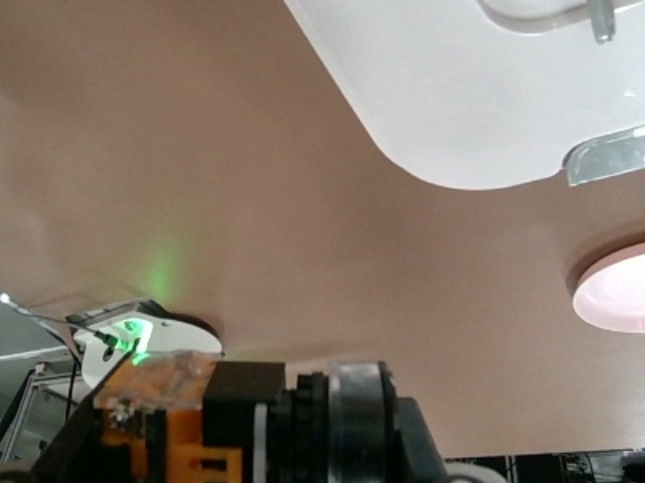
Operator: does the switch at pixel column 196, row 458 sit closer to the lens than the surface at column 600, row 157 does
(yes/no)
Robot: Yes.
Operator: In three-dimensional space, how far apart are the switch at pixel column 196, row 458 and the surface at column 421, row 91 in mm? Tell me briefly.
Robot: Just about 218 mm.
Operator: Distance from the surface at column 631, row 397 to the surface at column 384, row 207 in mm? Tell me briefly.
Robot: The distance is about 628 mm.
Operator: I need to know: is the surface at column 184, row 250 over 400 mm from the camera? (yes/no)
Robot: Yes.
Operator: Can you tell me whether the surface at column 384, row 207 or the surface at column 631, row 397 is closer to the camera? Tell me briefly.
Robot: the surface at column 384, row 207
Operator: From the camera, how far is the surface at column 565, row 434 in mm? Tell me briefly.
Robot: 1164 mm from the camera.
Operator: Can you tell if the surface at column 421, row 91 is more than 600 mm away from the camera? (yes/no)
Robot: No.
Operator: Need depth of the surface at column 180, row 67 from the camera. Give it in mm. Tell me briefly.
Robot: About 483 mm.
